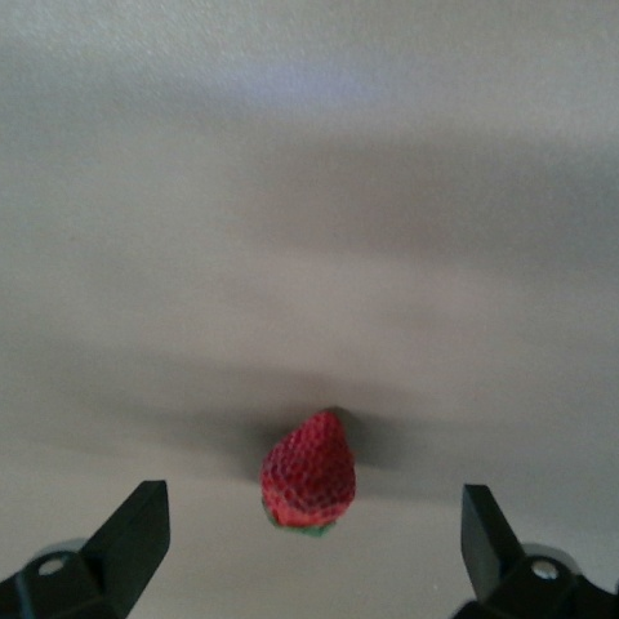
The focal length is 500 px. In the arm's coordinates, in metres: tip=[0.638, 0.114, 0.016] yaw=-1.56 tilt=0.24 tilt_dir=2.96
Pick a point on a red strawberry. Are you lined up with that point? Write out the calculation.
Red strawberry: pixel (307, 471)
Spot straight below the gripper: (319, 493)
Gap right in the picture ≈ -0.003 m
Gap up in the picture ≈ 0.011 m
Picture right, in the arm's axes = (cos(yaw), sin(yaw)) = (cos(-1.56), sin(-1.56)) = (0.011, -1.000)
Picture up, in the arm's axes = (-sin(yaw), cos(yaw)) = (1.000, 0.011)
Move = gap right × picture right + gap up × picture up = -0.003 × (0.011, -1.000) + 0.011 × (1.000, 0.011) = (0.011, 0.003) m
Goal = tip + move = (0.638, 0.114) + (0.011, 0.003) = (0.649, 0.117) m
Length of the move = √(0.011² + 0.003²) = 0.011 m
Lined up (within 0.02 m)? 0.011 < 0.02, so yes
